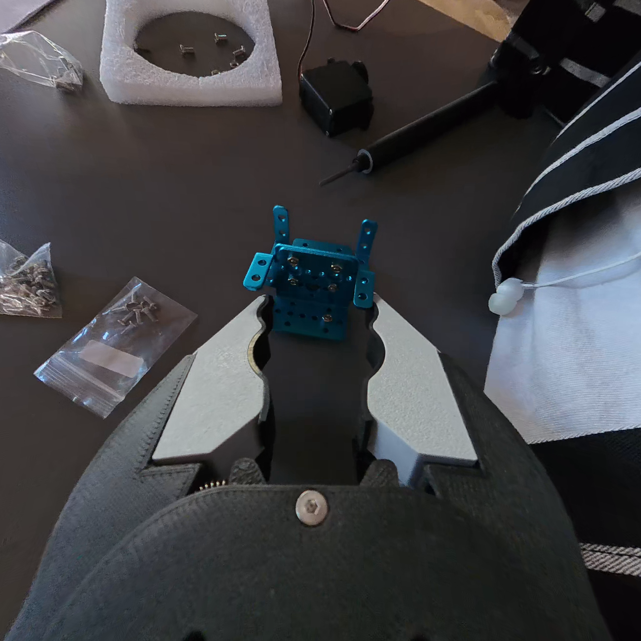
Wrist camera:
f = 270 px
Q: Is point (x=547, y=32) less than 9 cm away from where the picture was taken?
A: No.
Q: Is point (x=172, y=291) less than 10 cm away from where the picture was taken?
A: No.
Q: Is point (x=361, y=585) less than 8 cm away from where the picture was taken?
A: Yes.
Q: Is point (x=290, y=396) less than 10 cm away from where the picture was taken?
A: No.
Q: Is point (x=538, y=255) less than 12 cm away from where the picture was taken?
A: No.
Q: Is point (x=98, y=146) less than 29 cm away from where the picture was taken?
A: Yes.
